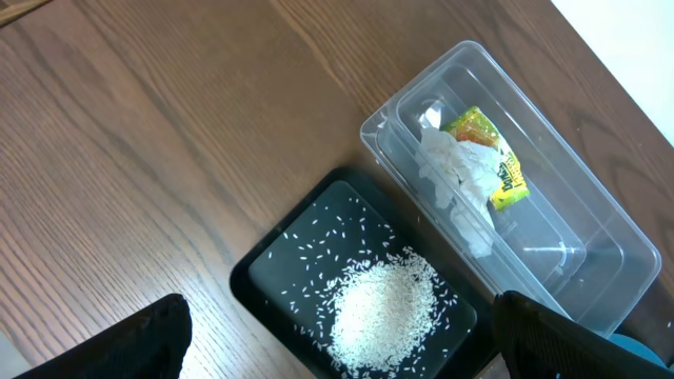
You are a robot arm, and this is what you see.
Q: Which is the more distant of the spot at pixel (352, 63) and the spot at pixel (140, 204)?
A: the spot at pixel (352, 63)
Q: Which is the more distant of the spot at pixel (549, 212) and the spot at pixel (558, 307)?
A: the spot at pixel (549, 212)
Q: What's the distance from my viewpoint to the spot at pixel (318, 46)?
A: 43.4 cm
